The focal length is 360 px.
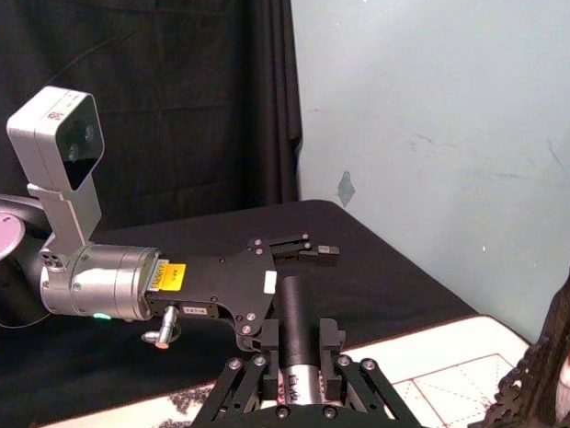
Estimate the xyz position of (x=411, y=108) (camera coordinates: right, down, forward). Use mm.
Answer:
(176, -148, 506)

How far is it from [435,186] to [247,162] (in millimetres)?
515

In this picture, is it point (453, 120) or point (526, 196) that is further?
point (453, 120)

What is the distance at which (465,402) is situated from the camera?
0.320 m

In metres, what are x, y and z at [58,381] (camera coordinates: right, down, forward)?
(-0.221, 0.163, 0.346)

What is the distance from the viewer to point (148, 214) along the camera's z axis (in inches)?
31.62

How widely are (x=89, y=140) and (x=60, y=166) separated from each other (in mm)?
28

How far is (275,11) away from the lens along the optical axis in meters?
0.786

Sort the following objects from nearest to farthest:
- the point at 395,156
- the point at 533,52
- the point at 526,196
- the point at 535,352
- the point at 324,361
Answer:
the point at 324,361
the point at 535,352
the point at 533,52
the point at 526,196
the point at 395,156

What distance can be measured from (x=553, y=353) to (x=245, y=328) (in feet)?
0.666

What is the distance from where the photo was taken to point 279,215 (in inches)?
27.75

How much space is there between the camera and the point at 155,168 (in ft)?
2.573

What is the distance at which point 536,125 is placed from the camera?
0.346 meters

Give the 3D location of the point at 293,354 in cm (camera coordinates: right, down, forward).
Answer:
(0.3, 5.6, 14.3)

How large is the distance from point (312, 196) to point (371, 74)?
36.4 centimetres

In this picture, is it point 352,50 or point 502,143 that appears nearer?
point 502,143

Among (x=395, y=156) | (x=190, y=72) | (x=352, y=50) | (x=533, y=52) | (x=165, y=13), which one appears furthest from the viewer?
(x=190, y=72)

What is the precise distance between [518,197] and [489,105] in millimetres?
103

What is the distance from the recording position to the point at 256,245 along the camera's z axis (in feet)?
0.980

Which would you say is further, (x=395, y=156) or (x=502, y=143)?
(x=395, y=156)

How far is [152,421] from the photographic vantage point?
30.9 cm

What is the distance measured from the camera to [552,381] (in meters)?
0.238

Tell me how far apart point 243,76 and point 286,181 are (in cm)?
26.6
